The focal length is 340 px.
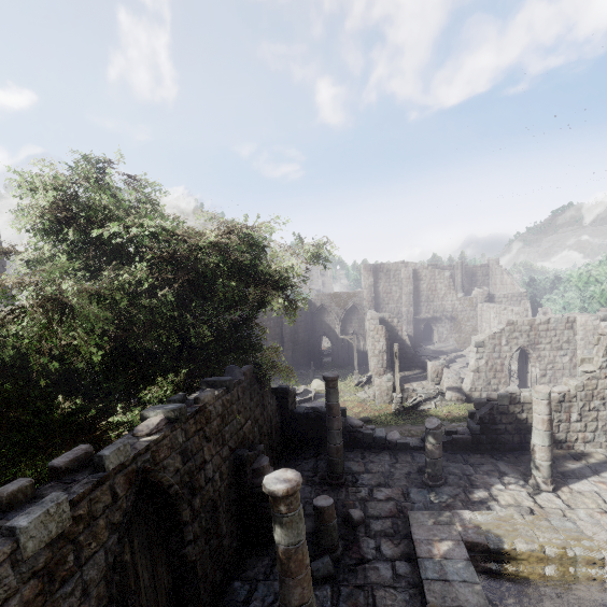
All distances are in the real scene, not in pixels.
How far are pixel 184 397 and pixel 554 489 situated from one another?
1194 cm

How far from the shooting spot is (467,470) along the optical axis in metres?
12.4

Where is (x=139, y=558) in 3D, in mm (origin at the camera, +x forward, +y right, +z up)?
(5926, -2816, -4403)

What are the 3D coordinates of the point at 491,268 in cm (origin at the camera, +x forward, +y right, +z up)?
(5131, 2851, 513)

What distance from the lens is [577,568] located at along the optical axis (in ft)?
26.4

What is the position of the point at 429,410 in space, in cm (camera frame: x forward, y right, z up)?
(2377, 894, -762)

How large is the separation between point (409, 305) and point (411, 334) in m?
3.77

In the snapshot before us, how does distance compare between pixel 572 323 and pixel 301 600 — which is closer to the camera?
pixel 301 600

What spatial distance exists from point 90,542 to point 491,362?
25985mm

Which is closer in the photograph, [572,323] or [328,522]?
[328,522]

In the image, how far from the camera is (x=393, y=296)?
147 ft

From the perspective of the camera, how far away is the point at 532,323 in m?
24.1

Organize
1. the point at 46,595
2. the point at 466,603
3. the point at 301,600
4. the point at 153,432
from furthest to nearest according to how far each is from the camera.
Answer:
the point at 466,603 → the point at 153,432 → the point at 301,600 → the point at 46,595

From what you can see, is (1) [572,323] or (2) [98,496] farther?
(1) [572,323]

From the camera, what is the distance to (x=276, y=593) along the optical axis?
26.0 feet

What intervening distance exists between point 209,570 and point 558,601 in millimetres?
7850

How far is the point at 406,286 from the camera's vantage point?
44.2 meters

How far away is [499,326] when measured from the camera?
2486cm

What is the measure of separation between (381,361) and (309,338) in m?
16.3

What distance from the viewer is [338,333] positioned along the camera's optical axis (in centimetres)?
4561

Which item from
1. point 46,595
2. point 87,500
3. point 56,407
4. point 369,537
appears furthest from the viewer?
point 369,537

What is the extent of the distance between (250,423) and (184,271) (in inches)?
198

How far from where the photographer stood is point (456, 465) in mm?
12808
